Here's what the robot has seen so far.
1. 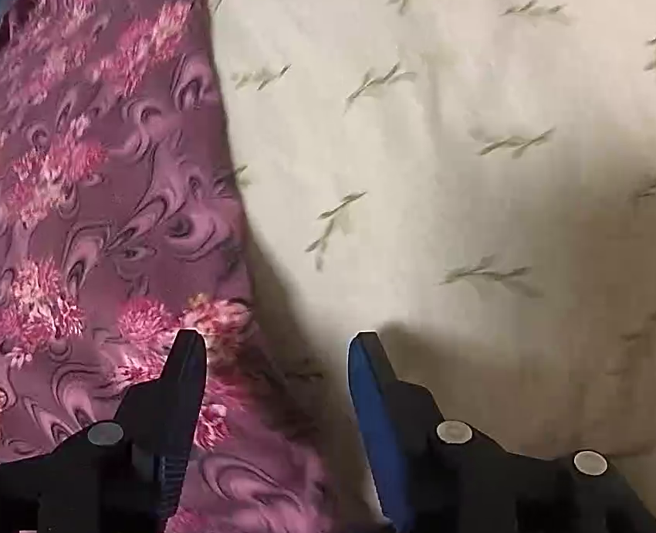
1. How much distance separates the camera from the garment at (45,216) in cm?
19.2 centimetres
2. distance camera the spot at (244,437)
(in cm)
13.8 centimetres
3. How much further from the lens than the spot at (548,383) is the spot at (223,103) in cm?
6.1 centimetres
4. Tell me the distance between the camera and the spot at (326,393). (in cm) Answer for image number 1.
14.1 centimetres
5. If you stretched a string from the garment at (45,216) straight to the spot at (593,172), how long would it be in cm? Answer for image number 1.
22.4 centimetres
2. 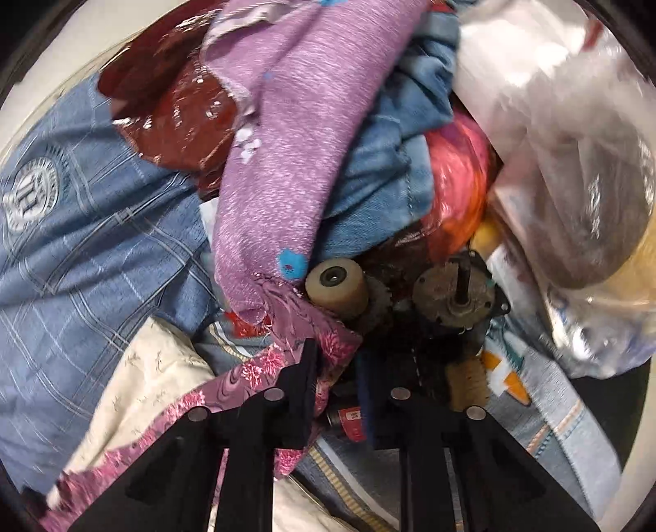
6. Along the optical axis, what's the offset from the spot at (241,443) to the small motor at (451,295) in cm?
8.0 centimetres
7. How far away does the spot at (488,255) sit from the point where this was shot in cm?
16.0 centimetres
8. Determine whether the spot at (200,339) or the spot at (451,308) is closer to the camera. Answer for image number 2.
The spot at (451,308)
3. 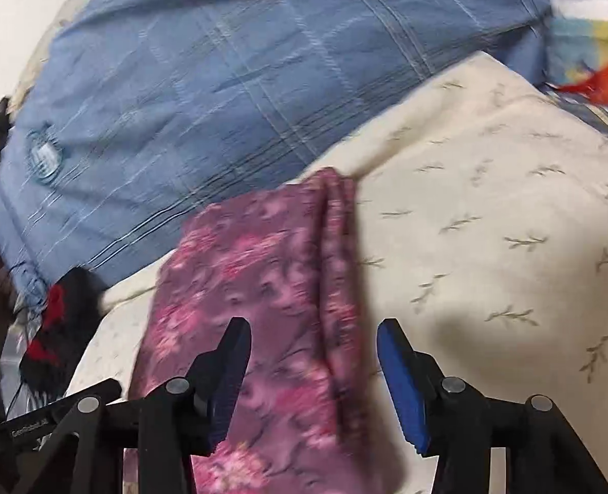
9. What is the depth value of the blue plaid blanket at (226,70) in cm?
29.6 centimetres
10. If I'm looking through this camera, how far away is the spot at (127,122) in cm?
34.5 centimetres
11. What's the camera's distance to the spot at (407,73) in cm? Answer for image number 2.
10.2 centimetres
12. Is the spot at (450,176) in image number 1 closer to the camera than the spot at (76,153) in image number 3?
Yes
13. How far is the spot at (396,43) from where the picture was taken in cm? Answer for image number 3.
25.0 centimetres
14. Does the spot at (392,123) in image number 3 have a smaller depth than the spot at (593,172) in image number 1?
No
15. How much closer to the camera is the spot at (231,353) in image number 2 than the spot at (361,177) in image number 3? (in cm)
7.3 centimetres
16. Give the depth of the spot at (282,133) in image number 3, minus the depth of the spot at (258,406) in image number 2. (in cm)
24.9 centimetres
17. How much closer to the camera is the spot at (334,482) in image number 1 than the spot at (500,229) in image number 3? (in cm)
2.7 centimetres
